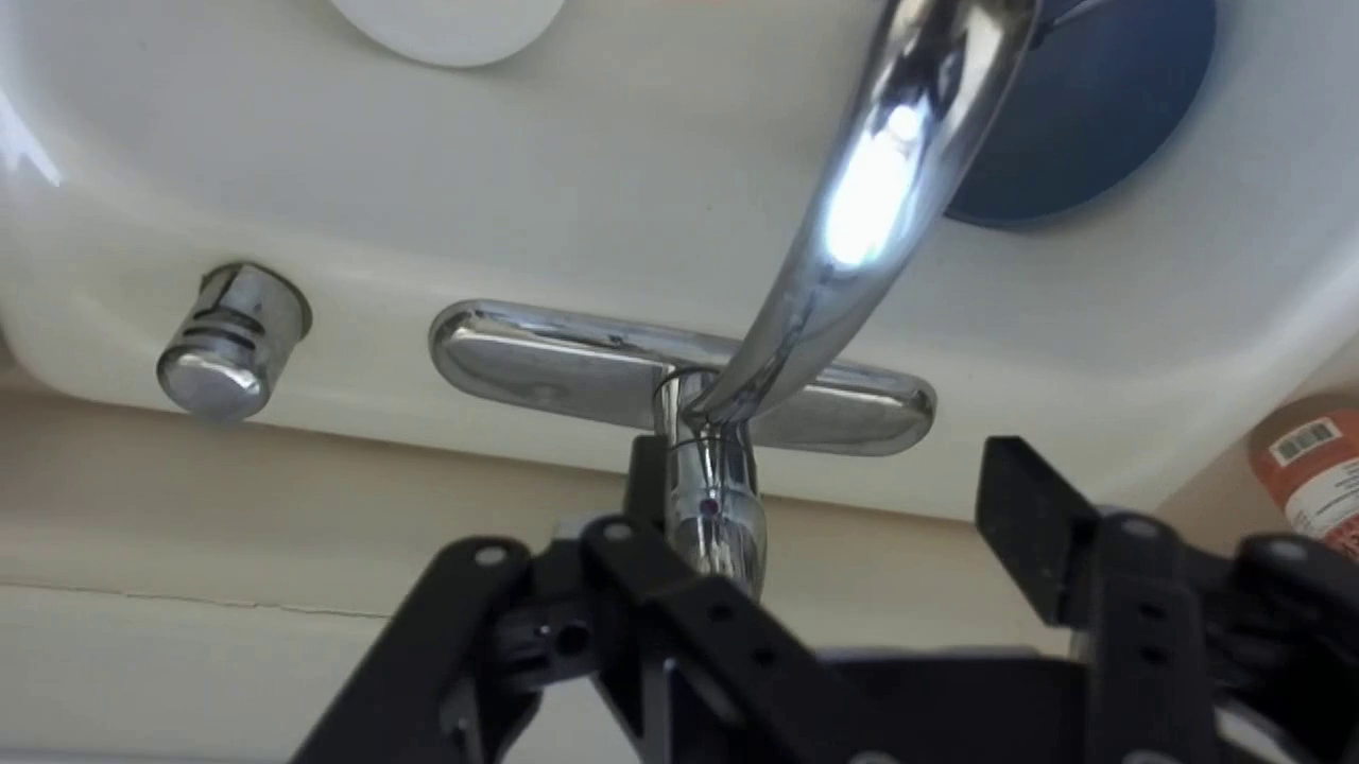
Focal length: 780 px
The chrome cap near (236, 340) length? I'd say 6.6 cm.
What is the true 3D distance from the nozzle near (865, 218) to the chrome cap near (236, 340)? Close to 25.9 cm.
